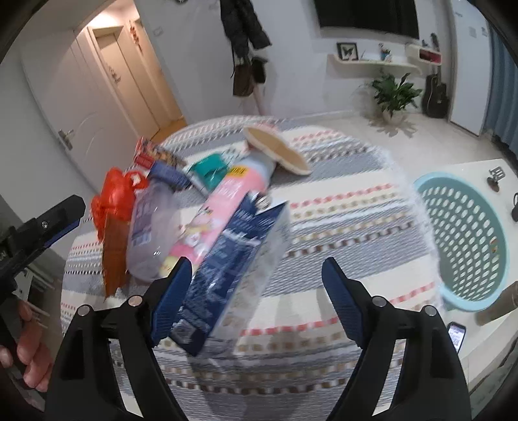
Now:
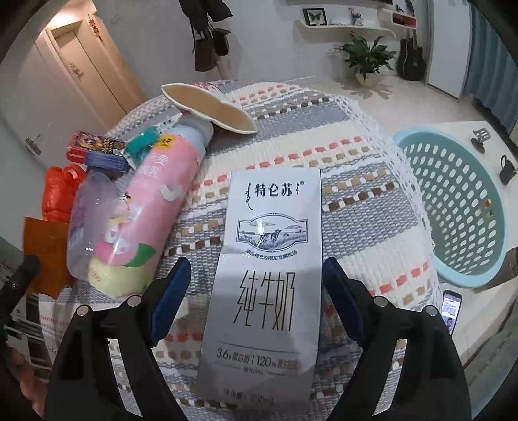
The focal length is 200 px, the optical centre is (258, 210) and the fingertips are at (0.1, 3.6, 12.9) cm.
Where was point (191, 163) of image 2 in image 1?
[259, 192]
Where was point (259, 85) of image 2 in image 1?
[309, 129]
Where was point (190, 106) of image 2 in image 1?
[263, 146]
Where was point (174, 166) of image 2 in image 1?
[247, 192]
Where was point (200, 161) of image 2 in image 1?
[264, 191]
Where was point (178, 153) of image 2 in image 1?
[250, 183]
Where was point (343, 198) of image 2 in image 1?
[373, 232]
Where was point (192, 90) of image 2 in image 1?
[266, 134]
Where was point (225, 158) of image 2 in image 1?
[284, 192]
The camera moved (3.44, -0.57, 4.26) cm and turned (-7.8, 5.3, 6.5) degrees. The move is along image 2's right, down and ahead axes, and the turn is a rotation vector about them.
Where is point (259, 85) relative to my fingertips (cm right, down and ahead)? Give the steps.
Same point in image 1: (309, 129)
Lens distortion: too large to triangulate
Depth ≈ 23.6 cm
Right of the camera ≈ 0.2 cm
Down from the camera ≈ -17.1 cm
From the fingertips = (right, down, depth) − fingertips = (0.2, -17.1, 23.6) − (0.1, 3.6, 12.9) = (0.1, -20.7, 10.7) cm
If I closed now, would that point be between the fingertips? no
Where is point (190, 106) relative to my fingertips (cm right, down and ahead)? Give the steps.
Same point in image 1: (263, 146)
Lens distortion: too large to triangulate
Depth ≈ 14.5 cm
Right of the camera ≈ -5.7 cm
Down from the camera ≈ -8.7 cm
From the fingertips = (right, down, depth) − fingertips = (-5.7, -8.7, 14.5) − (0.1, 3.6, 12.9) = (-5.8, -12.3, 1.6) cm
If I closed now, would that point be between the fingertips? no
